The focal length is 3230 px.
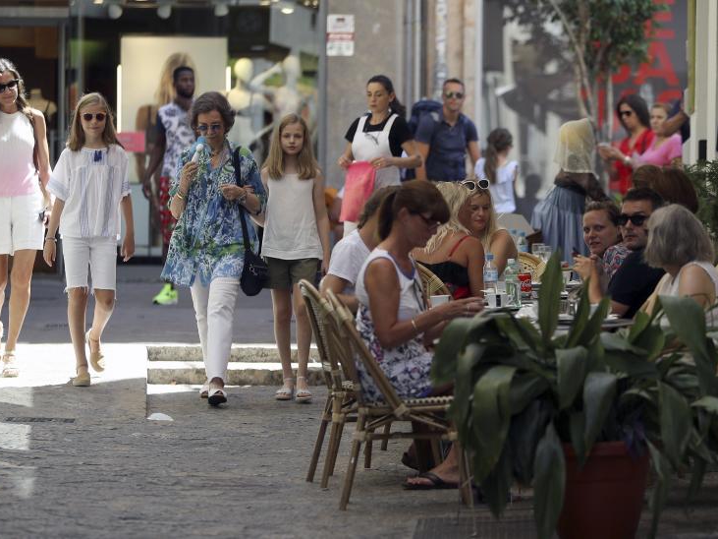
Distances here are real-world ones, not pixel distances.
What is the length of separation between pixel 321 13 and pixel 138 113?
284 centimetres

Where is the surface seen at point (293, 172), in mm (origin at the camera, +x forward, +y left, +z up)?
(20249, 413, 607)

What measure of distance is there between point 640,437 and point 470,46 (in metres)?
24.5

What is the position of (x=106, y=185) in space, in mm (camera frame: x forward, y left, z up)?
(20589, 1610, 536)

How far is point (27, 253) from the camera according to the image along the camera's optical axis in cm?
2127

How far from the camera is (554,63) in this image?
39695mm

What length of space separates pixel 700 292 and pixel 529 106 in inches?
1052

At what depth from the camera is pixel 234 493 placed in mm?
14311

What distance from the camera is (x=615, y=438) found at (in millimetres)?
11503

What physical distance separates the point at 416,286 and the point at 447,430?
878 millimetres

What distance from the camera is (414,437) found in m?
13.6

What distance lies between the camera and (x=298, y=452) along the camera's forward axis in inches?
655

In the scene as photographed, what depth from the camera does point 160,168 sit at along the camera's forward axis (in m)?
30.3

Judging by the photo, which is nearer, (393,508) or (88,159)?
(393,508)

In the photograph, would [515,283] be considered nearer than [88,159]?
Yes

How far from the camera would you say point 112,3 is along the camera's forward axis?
3502 centimetres

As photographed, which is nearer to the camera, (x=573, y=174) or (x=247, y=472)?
(x=247, y=472)

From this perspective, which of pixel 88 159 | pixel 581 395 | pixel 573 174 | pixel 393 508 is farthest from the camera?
pixel 573 174

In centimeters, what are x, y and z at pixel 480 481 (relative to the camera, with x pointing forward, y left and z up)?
(1118, -42, -73)

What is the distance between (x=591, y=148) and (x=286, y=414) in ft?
20.2

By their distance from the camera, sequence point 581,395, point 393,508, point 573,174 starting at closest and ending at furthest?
1. point 581,395
2. point 393,508
3. point 573,174

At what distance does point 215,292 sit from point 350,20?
541 inches

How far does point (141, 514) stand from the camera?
13.2 m
